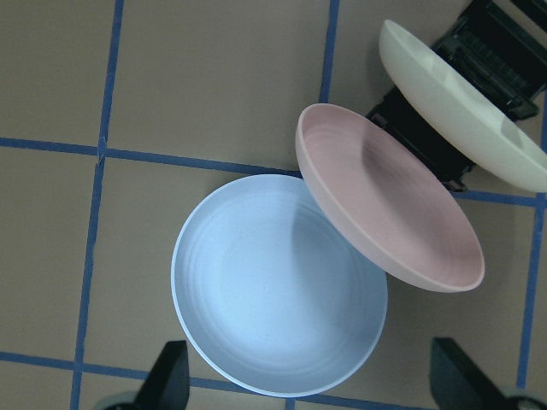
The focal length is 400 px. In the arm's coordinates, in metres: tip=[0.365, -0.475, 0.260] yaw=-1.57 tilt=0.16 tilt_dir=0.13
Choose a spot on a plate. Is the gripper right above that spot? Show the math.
Plate: pixel (279, 303)
Spot straight below the gripper: (295, 275)
Offset right in the picture ≈ -0.017 m
Offset up in the picture ≈ -0.026 m
Picture right, in the arm's axes = (cos(yaw), sin(yaw)) = (cos(-1.57), sin(-1.57)) = (0.001, -1.000)
Picture up, in the arm's axes = (-sin(yaw), cos(yaw)) = (1.000, 0.001)
Move = offset right × picture right + offset up × picture up = -0.017 × (0.001, -1.000) + (-0.026) × (1.000, 0.001) = (-0.026, 0.017) m
Target = tip + move = (0.365, -0.475) + (-0.026, 0.017) = (0.339, -0.458) m
Length of the move = √((-0.026)² + 0.017²) = 0.031 m
Lined up (within 0.02 m)? 0.031 ≥ 0.02, so no
